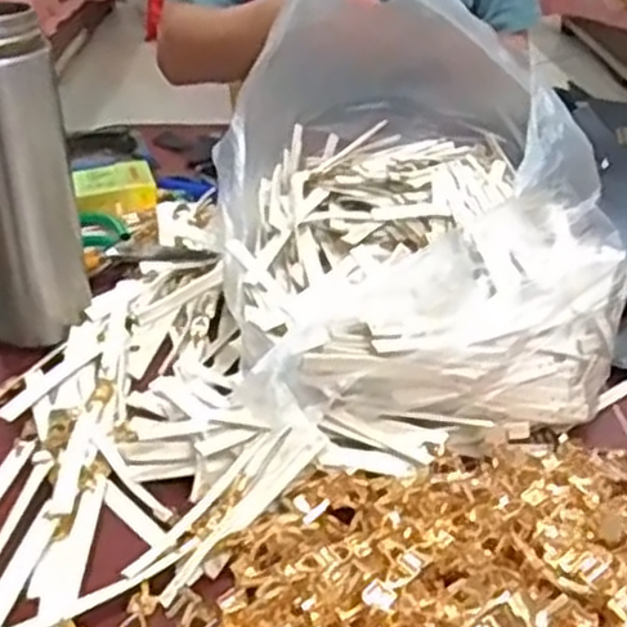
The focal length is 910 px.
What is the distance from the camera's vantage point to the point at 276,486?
45.1 cm

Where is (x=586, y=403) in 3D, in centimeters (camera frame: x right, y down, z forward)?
(15.7, 5.2, 51.2)

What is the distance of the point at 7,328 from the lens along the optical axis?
59.7 cm

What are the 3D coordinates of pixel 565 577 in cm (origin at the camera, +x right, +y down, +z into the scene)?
(9.9, 10.3, 35.0)

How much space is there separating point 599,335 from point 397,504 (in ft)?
0.592

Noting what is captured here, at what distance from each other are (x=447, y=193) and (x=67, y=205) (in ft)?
0.786

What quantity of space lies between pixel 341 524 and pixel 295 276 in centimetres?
18.7

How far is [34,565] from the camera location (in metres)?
0.434

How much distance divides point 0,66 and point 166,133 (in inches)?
15.92

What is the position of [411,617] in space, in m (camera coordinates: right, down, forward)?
(0.040, 0.123, 0.369)

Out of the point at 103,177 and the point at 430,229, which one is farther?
the point at 103,177

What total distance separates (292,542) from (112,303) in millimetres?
255

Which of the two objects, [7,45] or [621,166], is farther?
[621,166]

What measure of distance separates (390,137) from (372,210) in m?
0.119

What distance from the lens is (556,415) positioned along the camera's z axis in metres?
0.503

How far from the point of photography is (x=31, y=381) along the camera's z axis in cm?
54.9

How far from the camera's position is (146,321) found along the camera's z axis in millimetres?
603

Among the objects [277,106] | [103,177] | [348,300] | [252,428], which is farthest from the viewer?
[103,177]

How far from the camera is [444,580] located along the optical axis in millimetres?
387

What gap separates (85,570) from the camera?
0.435 meters

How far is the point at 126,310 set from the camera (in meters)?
0.607

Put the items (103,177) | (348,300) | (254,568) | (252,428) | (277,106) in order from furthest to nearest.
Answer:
(103,177)
(277,106)
(348,300)
(252,428)
(254,568)

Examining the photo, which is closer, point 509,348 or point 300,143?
point 509,348
